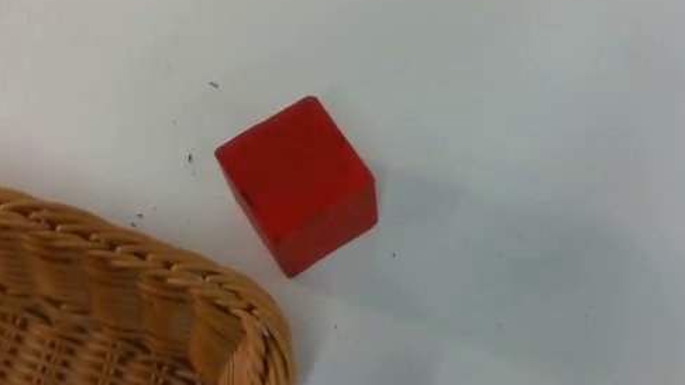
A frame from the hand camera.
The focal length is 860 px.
Moving the red cube at [305, 189] horizontally to reach the wicker basket at [100, 375]: right or left?
left
Is the red cube at [305, 189] over 2 cm wide? Write 1 for yes and 0 for no.
1
Image-space vertical direction needed to move the red cube at [305, 189] onto the wicker basket at [100, 375]: up or down?
down
